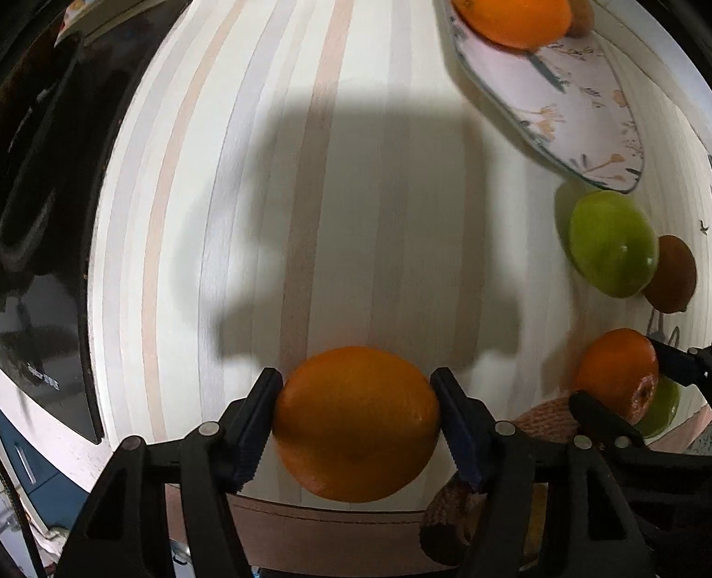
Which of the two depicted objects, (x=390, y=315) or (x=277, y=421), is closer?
(x=277, y=421)

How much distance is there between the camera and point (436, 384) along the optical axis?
10.3 cm

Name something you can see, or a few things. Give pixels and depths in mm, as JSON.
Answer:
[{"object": "round orange fruit", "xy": [358, 422], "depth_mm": 86}, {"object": "pale striped wooden table", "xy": [352, 167], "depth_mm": 128}]

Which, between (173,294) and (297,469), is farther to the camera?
(173,294)

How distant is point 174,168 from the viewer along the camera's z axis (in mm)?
125

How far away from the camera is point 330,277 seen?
127 mm

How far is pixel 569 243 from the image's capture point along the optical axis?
0.130 meters

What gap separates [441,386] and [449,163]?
0.346ft

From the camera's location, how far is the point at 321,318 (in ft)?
0.418

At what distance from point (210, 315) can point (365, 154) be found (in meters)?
0.109

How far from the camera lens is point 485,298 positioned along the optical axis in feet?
0.423

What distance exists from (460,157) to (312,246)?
8.8 centimetres

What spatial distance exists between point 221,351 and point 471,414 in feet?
0.374

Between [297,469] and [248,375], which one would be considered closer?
[297,469]

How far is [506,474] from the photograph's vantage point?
2.02 inches

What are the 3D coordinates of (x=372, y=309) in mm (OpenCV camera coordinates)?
(7, 9, 128)

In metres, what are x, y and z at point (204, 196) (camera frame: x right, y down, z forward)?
(-0.077, -0.048, 0.126)

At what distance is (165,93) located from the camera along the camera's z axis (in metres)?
0.125
